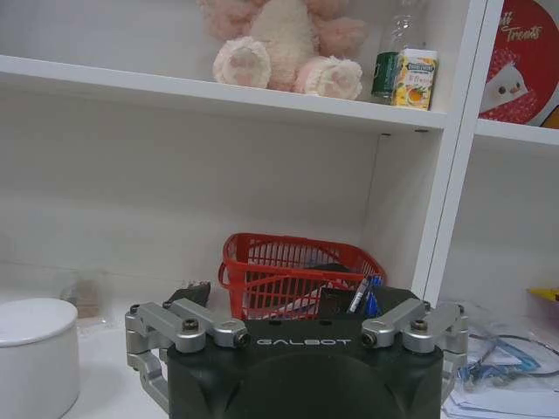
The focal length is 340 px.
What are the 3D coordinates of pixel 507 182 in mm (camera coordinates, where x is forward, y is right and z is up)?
(667, 457, 59)

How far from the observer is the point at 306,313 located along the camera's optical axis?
1.698 ft

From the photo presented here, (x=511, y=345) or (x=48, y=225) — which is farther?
(x=48, y=225)

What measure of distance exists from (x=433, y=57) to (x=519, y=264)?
50.9 cm

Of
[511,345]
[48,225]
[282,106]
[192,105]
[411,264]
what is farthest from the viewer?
[48,225]

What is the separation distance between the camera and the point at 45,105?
2.015ft

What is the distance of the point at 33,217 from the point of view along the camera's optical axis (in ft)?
2.137

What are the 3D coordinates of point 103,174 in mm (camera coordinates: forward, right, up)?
(639, -324, 72)

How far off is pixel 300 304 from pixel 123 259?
0.373m

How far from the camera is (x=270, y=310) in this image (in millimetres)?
515

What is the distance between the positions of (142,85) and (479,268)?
2.303 feet

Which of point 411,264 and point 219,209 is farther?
point 219,209

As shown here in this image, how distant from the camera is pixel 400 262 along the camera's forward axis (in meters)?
0.485

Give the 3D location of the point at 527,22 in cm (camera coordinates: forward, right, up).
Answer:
(53.9, 40.0, 30.2)

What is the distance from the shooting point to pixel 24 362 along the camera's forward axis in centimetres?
29.5

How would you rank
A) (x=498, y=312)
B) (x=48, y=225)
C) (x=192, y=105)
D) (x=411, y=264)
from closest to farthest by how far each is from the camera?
(x=411, y=264) < (x=192, y=105) < (x=48, y=225) < (x=498, y=312)

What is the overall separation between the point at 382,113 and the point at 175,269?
0.484 metres

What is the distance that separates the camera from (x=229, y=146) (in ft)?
2.082

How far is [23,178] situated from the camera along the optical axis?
63.7 cm

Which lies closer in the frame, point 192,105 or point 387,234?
point 192,105

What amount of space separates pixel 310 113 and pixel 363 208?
0.982 feet

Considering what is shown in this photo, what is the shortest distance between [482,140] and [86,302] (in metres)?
0.627

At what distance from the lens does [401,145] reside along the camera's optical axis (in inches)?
20.81
